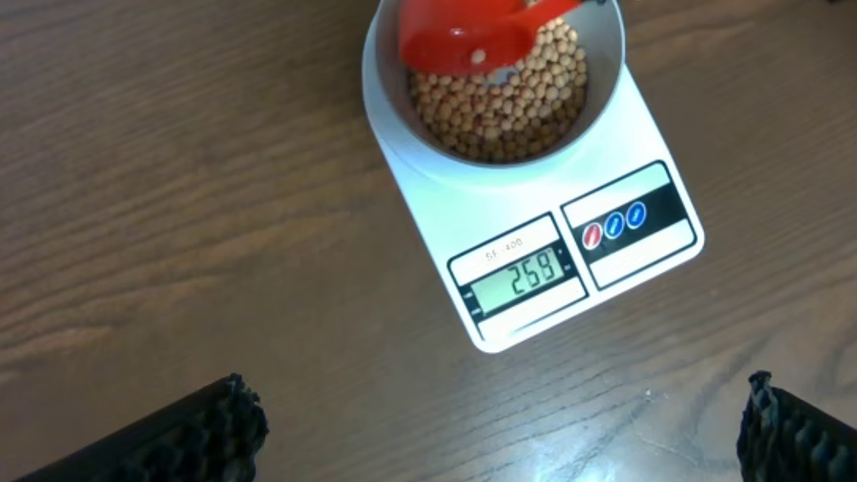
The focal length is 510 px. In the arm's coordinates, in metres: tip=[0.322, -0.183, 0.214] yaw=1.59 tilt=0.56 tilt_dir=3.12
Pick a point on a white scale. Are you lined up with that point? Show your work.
White scale: pixel (553, 231)
Going straight down, the gripper lands at: (494, 329)
Error right in the picture ≈ 0.033 m
Error up in the picture ≈ 0.056 m
Picture right, in the arm's axes = (cos(yaw), sin(yaw)) = (cos(1.59), sin(1.59)) = (-0.019, 1.000)
Picture up, in the arm's axes = (-sin(yaw), cos(yaw)) = (-1.000, -0.019)
Move = error right × picture right + error up × picture up = 0.033 × (-0.019, 1.000) + 0.056 × (-1.000, -0.019) = (-0.057, 0.032) m
New position = tip + move = (0.322, -0.183) + (-0.057, 0.032) = (0.265, -0.151) m
Length of the move = √((-0.057)² + 0.032²) = 0.065 m
Lined up (within 0.02 m)? 0.065 ≥ 0.02, so no
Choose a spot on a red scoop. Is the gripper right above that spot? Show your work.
Red scoop: pixel (467, 21)
Going straight down, the gripper lands at: (494, 329)
Error right in the picture ≈ -0.013 m
Error up in the picture ≈ 0.137 m
Picture right, in the arm's axes = (cos(yaw), sin(yaw)) = (cos(1.59), sin(1.59)) = (-0.019, 1.000)
Picture up, in the arm's axes = (-sin(yaw), cos(yaw)) = (-1.000, -0.019)
Move = error right × picture right + error up × picture up = -0.013 × (-0.019, 1.000) + 0.137 × (-1.000, -0.019) = (-0.137, -0.016) m
New position = tip + move = (0.322, -0.183) + (-0.137, -0.016) = (0.185, -0.199) m
Length of the move = √((-0.137)² + (-0.016)²) = 0.138 m
Lined up (within 0.02 m)? 0.138 ≥ 0.02, so no
